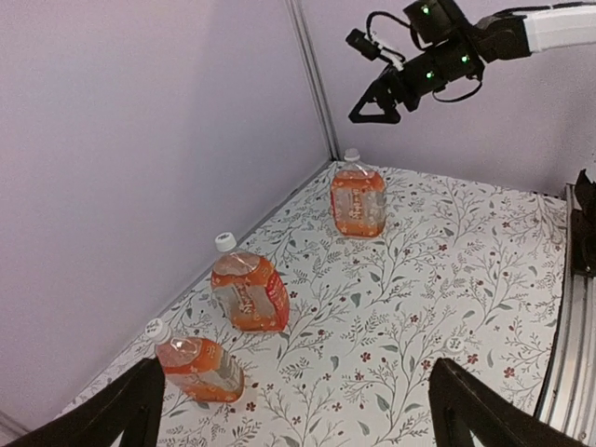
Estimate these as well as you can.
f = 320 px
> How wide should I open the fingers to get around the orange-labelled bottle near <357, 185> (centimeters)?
11.2cm
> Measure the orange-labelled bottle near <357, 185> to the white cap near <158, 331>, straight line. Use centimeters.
44.7cm
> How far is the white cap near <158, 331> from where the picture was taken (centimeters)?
35.3cm
